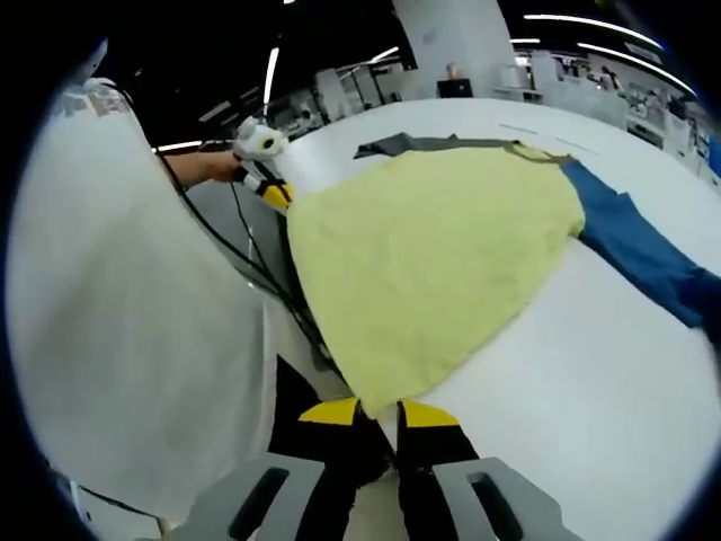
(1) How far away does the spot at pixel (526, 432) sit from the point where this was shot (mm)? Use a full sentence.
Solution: The range from the camera to the spot at pixel (526, 432) is 90 millimetres.
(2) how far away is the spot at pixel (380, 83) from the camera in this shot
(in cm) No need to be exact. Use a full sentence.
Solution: The depth of the spot at pixel (380, 83) is 378 centimetres.
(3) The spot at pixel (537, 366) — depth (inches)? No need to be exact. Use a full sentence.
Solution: The depth of the spot at pixel (537, 366) is 4 inches.
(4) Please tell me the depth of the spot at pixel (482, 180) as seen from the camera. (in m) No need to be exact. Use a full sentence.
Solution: Along the camera's viewing axis, the spot at pixel (482, 180) is 0.26 metres out.
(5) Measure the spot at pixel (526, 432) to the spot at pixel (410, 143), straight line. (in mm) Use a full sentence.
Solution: Measured point to point, the spot at pixel (526, 432) and the spot at pixel (410, 143) are 530 millimetres apart.
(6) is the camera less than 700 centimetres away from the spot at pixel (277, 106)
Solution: yes
